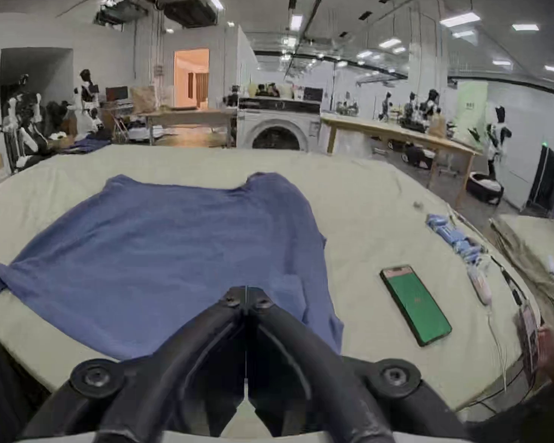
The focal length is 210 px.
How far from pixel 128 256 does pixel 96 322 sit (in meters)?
0.144

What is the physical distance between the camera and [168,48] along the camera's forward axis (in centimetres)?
427.7

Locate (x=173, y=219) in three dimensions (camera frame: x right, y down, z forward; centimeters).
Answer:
(-22.0, 0.0, 42.5)

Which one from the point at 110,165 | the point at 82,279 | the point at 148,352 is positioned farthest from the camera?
the point at 110,165

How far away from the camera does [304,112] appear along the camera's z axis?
1335 mm

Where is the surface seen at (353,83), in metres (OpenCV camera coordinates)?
(2.893, -4.749, 6.330)

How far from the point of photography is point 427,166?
11.189ft

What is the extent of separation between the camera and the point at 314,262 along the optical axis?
35.5cm

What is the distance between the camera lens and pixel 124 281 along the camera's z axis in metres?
0.272

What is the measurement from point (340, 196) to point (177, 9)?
19.137ft

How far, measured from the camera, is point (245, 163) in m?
0.835

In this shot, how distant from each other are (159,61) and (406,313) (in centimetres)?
711.6

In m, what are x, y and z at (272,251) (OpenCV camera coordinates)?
(-0.008, 0.055, 0.391)

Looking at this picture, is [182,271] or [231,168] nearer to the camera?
[182,271]

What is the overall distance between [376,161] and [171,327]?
1.179 meters

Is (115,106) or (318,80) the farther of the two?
(318,80)

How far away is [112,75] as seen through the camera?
11.270ft

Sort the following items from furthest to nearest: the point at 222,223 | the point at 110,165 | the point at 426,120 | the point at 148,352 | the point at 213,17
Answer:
the point at 213,17
the point at 426,120
the point at 110,165
the point at 222,223
the point at 148,352

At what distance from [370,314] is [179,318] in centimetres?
26.9

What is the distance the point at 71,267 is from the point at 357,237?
0.574 meters

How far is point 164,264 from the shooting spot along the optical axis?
32.2 cm

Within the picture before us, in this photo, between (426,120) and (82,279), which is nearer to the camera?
(82,279)

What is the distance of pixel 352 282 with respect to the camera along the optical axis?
347mm
